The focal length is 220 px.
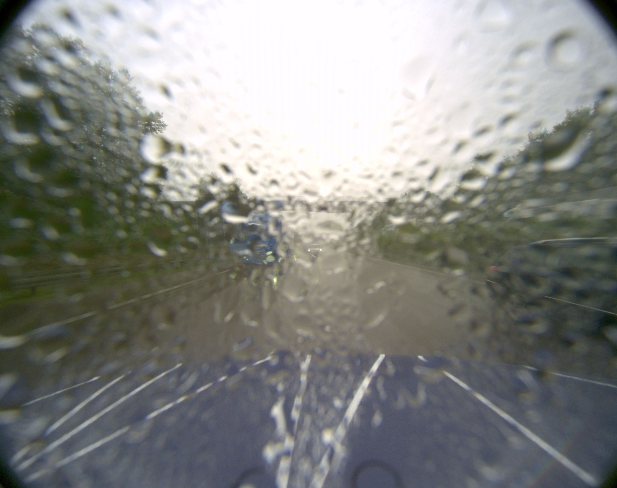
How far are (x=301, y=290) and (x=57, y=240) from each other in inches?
587

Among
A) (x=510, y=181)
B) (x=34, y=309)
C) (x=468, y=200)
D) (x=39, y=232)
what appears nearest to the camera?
(x=34, y=309)

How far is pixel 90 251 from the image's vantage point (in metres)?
14.0

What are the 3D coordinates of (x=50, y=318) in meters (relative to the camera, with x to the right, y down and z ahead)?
(-6.69, 1.85, 5.60)

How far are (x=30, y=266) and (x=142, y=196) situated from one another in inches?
810

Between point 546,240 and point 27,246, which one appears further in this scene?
point 27,246

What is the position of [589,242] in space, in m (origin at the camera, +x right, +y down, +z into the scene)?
(7.83, -0.11, 6.07)

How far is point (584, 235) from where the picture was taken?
603 centimetres

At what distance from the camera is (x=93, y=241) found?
14.6m

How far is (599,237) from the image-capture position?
19.4 feet

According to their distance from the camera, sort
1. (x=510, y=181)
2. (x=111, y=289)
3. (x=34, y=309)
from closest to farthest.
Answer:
(x=34, y=309) < (x=111, y=289) < (x=510, y=181)

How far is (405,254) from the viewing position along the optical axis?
16.5 metres

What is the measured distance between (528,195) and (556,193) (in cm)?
321

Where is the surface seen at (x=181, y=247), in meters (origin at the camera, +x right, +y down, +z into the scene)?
(-13.92, 0.11, 23.46)

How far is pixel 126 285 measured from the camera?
10380 mm

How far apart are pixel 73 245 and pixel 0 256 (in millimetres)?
3236

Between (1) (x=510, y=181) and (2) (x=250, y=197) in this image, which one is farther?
(2) (x=250, y=197)

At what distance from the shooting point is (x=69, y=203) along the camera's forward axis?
1587cm

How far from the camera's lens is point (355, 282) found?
9.40 m

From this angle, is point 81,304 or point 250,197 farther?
point 250,197

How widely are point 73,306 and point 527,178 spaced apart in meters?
46.6

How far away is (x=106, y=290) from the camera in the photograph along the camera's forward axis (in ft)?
30.4

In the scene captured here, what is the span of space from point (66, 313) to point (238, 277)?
6327 millimetres
